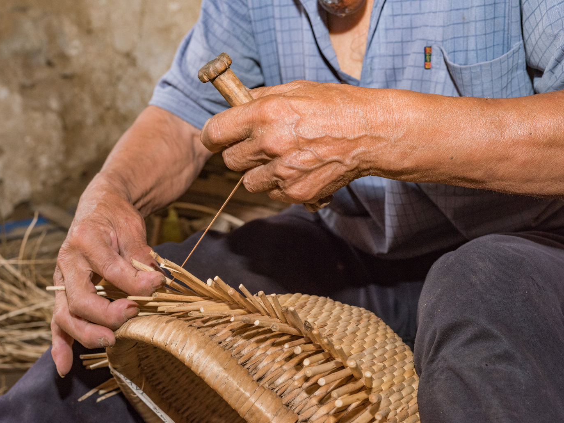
How far is it from the thin metal needle seen at <209, 225> over to the chest pocket seen at <492, 75>? No need to be exact. Say it as you would aloud.
three hundred twenty-three millimetres
How far is it from point <195, 259> over to the wooden tool handle seen at <238, 97>? No need to be exact. Say it as you would aloud.
two hundred fifty-three millimetres
How far is it from point <351, 257> over to point <84, 374>? No need to be exact. Say it as you would aloud.
three hundred thirty-one millimetres
